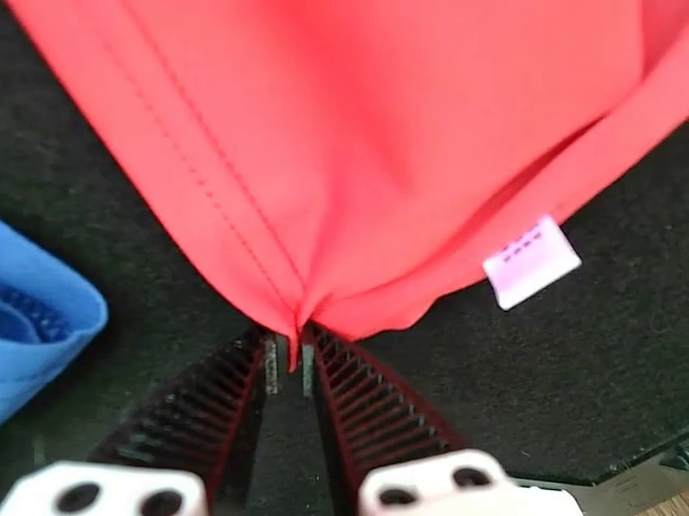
| the spot at pixel (348, 397)/the spot at pixel (114, 283) farther from lens | the spot at pixel (114, 283) |
| the spot at pixel (432, 155) depth from viewpoint | 4.2 inches |
| the spot at pixel (231, 409)-the spot at pixel (476, 228) closer to camera | the spot at pixel (231, 409) |
| the spot at pixel (160, 134) depth | 3.9 inches |
